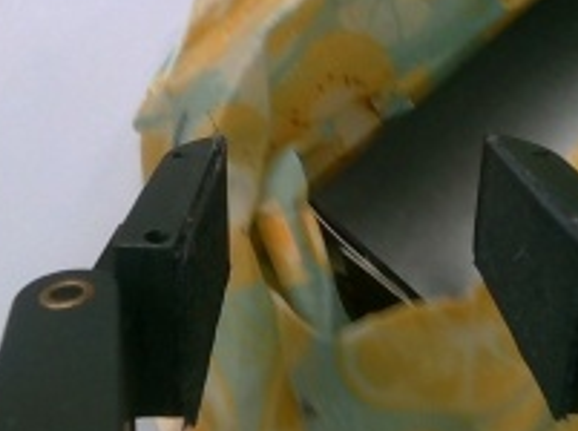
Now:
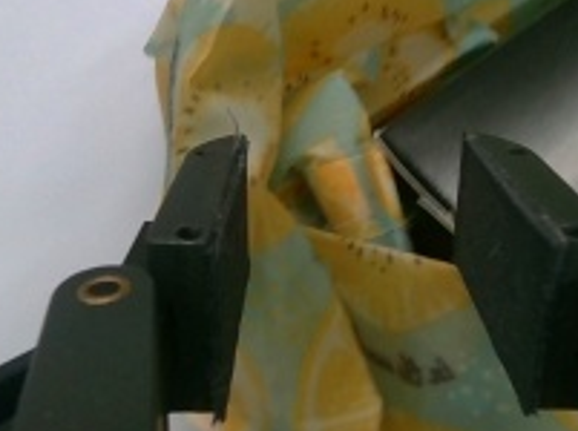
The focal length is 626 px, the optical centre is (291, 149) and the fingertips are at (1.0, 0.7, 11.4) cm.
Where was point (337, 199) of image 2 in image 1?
[279, 249]
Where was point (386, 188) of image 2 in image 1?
[317, 244]
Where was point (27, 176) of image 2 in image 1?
[25, 256]
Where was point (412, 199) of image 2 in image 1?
[341, 252]
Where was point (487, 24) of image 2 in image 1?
[406, 92]
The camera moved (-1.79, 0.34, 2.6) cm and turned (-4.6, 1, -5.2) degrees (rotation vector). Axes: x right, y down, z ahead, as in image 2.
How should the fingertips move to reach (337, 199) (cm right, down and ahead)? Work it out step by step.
Match in image 1: (279, 249)
Lens distortion: small
With the camera's turn undone = (279, 249) rotated by (4.6, -1, 5.2) degrees = (262, 196)
Shift in x = 262 - 337 = -75 px
Pixels from centre = 262 - 291 = -29 px
Depth = (focal length * move right - pixels from centre * move ahead) / shift = (626 * (-1.79) - (-29) * 2.6) / (-75) = (-1120.54 - (-75.4)) / (-75) = -1045.14 / (-75) = 13.9 cm
Right of the camera = (x - centre x) * depth / focal length = (337 - 291) * 13.9 / 626 = 1.0 cm
Down from the camera = (y - centre y) * depth / focal length = (199 - 149) * 13.9 / 626 = 1.1 cm
Offset = (right, down, depth) - fingertips = (1.0, 1.1, 13.9) - (1.0, 0.7, 11.4) = (0.0, 0.4, 2.5) cm
Between the fingers? no
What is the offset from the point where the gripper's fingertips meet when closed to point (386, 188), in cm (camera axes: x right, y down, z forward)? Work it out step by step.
Match in image 1: (317, 244)
Lens distortion: small
With the camera's turn undone = (317, 244) rotated by (4.6, -1, 5.2) degrees = (300, 195)
Shift in x = 300 - 386 = -86 px
Pixels from centre = 300 - 291 = 9 px
Depth = (focal length * move right - pixels from centre * move ahead) / shift = (626 * (-1.79) - 9 * 2.6) / (-86) = (-1120.54 - 23.4) / (-86) = -1143.94 / (-86) = 13.3 cm
Right of the camera = (x - centre x) * depth / focal length = (386 - 291) * 13.3 / 626 = 2.0 cm
Down from the camera = (y - centre y) * depth / focal length = (188 - 149) * 13.3 / 626 = 0.8 cm
Offset = (right, down, depth) - fingertips = (2.0, 0.8, 13.3) - (1.0, 0.7, 11.4) = (1.0, 0.1, 1.9) cm
Between the fingers? no
